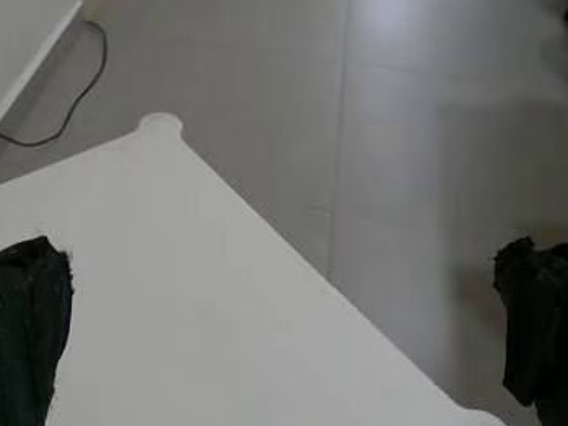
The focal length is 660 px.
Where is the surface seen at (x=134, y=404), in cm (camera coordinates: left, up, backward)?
(11.8, -15.1, -51.7)

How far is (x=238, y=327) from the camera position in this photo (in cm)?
58.5

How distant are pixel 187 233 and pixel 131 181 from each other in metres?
0.096

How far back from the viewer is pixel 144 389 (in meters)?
0.528

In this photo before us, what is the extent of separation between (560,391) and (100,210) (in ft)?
2.006

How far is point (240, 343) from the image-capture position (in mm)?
572

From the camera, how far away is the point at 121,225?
2.132ft

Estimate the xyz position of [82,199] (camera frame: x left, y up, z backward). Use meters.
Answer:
(0.208, 0.013, -0.668)

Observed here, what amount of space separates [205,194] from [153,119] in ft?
0.453

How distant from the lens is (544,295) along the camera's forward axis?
0.092 metres

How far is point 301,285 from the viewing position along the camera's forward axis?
629mm

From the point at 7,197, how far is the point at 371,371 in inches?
15.49

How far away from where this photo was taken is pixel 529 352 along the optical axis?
0.096m

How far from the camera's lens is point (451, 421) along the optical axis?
0.550 meters

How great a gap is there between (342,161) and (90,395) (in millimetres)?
903

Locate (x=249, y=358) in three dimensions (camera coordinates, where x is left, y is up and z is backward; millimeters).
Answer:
(30, -123, -563)

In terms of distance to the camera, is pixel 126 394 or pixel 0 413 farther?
pixel 126 394

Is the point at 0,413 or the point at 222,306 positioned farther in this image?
the point at 222,306

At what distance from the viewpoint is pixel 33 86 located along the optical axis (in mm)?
1340
